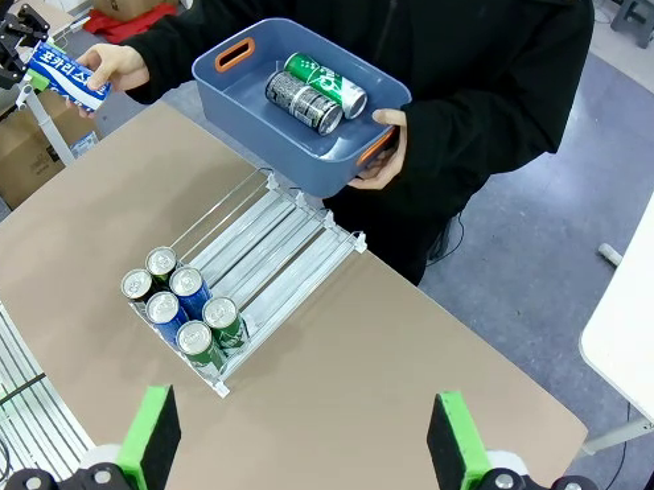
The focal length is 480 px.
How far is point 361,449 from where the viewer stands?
2.281ft

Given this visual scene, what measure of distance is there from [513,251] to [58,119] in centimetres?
207.9

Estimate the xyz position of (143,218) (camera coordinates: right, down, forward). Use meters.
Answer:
(-0.375, -0.057, 0.925)

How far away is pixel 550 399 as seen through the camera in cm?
73.4

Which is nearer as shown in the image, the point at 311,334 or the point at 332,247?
the point at 311,334

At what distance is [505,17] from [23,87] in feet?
5.60

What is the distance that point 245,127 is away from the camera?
0.65 meters

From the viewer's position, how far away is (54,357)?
767 millimetres

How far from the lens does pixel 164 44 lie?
693mm

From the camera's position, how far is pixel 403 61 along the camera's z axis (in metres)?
0.71

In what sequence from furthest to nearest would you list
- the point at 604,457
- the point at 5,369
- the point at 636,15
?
the point at 636,15, the point at 604,457, the point at 5,369

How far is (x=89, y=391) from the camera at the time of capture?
736 mm

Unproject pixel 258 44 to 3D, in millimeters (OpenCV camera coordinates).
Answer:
(-107, -325, 717)

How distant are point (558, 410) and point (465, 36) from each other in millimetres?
625

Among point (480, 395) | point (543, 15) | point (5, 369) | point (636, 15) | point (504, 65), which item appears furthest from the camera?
point (636, 15)

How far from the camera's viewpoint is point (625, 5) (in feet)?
9.32

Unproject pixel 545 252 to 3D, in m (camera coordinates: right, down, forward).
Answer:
(0.950, 0.026, 1.924)

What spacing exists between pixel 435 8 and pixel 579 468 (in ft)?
5.30

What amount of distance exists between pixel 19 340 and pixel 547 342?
1.78m

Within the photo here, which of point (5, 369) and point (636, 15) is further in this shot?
point (636, 15)

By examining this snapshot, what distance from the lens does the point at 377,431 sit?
710 mm

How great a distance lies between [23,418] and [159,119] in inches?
30.01
